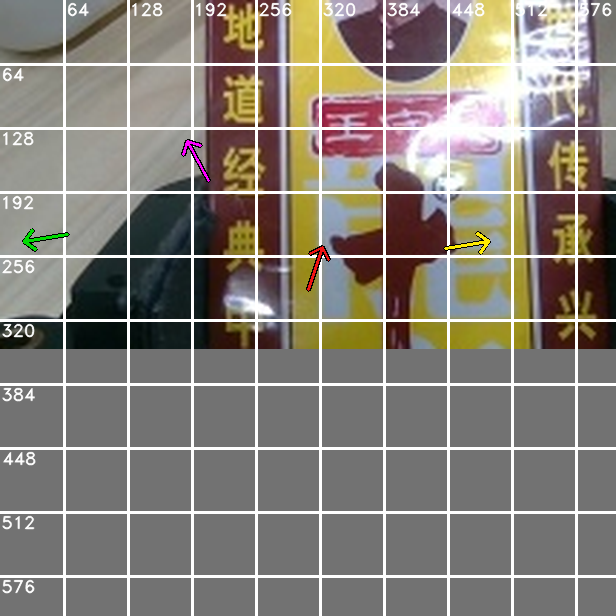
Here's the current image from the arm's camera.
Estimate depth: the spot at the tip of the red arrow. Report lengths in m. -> 0.081 m
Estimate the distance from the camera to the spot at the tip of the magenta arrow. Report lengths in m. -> 0.201 m
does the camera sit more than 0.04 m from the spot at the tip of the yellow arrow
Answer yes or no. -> yes
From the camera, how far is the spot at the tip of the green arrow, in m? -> 0.187 m
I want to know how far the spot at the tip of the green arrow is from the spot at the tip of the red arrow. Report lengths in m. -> 0.136 m
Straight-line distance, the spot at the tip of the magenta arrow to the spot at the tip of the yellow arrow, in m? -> 0.138 m
